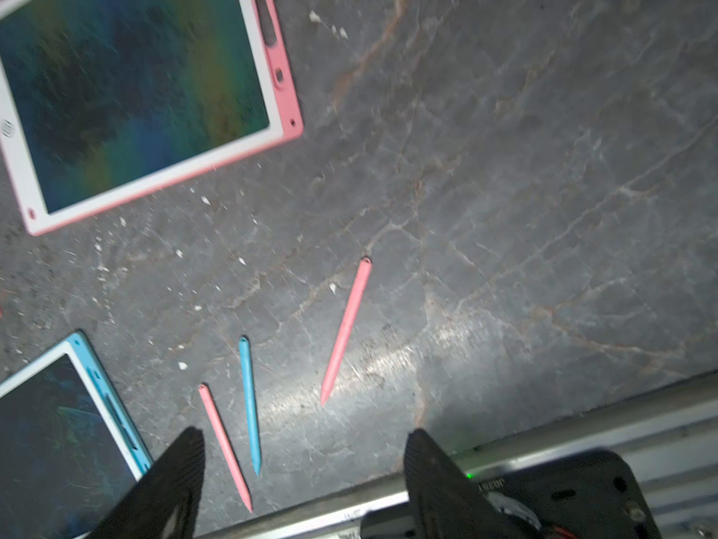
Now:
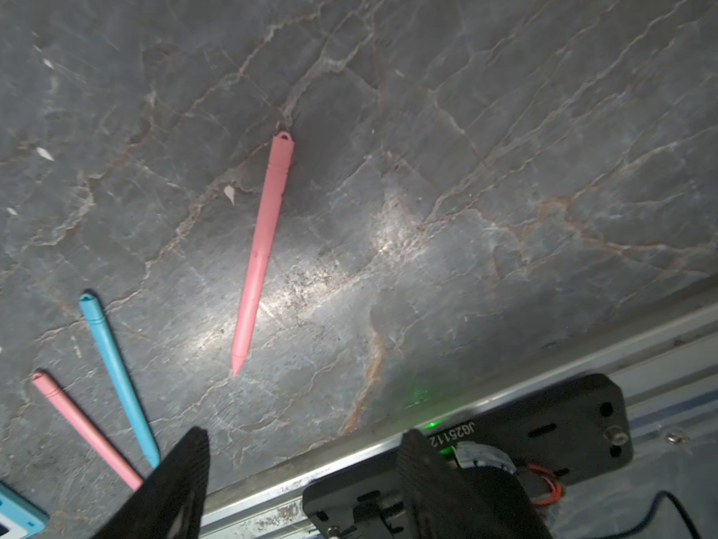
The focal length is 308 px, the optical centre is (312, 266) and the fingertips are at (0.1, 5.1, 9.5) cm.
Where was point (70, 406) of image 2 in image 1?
[213, 412]
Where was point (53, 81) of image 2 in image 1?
[255, 229]
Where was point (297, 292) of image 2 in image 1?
[367, 352]
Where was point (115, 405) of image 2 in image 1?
[240, 416]
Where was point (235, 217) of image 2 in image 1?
[334, 301]
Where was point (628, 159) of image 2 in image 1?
[590, 286]
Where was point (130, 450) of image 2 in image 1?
[241, 454]
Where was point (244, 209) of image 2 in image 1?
[340, 297]
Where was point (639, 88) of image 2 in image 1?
[586, 245]
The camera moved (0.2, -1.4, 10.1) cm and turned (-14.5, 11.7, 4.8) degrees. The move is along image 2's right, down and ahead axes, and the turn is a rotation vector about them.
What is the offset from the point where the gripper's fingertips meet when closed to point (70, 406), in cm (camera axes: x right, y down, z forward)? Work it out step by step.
Same point in image 1: (213, 412)
Lens distortion: small
With the camera's turn undone = (213, 412) rotated by (14.5, -11.7, -4.8) degrees = (160, 343)
Parallax in x = 160 - 70 = 90 px
Pixels from centre = 160 - 312 = -152 px
Depth = (focal length · move right - pixels from centre · move ahead) / parallax = (308 · 0.2 - (-152) · 10.1) / 90 = (61.6 - (-1535.2)) / 90 = 1596.8 / 90 = 17.7 cm
Right of the camera ≈ -13.9 cm
Down from the camera ≈ 7.6 cm
From the fingertips = (right, down, depth) - fingertips = (-13.9, 7.6, 17.7) - (0.1, 5.1, 9.5) = (-14.0, 2.5, 8.2) cm
Between the fingers? no
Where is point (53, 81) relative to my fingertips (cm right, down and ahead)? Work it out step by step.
Same point in image 1: (255, 229)
Lens distortion: small
With the camera's turn undone = (255, 229) rotated by (14.5, -11.7, -4.8) degrees = (173, 149)
Parallax in x = 173 - 53 = 120 px
Pixels from centre = 173 - 312 = -139 px
Depth = (focal length · move right - pixels from centre · move ahead) / parallax = (308 · 0.2 - (-139) · 10.1) / 120 = (61.6 - (-1403.9)) / 120 = 1465.5 / 120 = 12.2 cm
Right of the camera ≈ -10.3 cm
Down from the camera ≈ -6.8 cm
From the fingertips = (right, down, depth) - fingertips = (-10.3, -6.8, 12.2) - (0.1, 5.1, 9.5) = (-10.4, -11.9, 2.7) cm
Between the fingers? no
